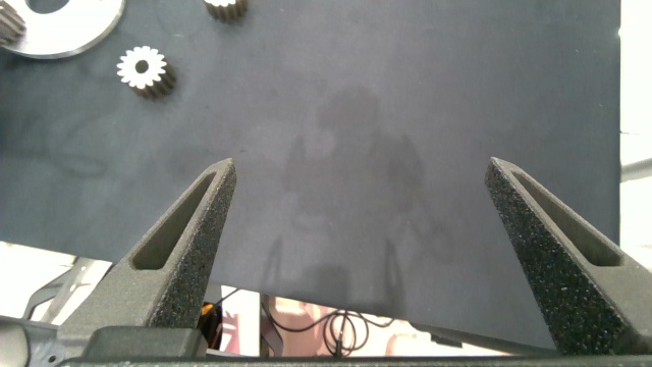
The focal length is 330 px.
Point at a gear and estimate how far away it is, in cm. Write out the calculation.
Location: (146, 71)
Opposite edges: (133, 90), (161, 54)
Apparent size = sqrt((161 - 133)^2 + (90 - 54)^2) = 46 px
Physical size ≈ 4.2 cm
Distance = focal length * physical size / apparent size = 330 * 4.2 / 46 = 30.1 cm
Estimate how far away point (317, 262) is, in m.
0.299
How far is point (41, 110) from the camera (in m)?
0.313
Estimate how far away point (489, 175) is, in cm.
12.5
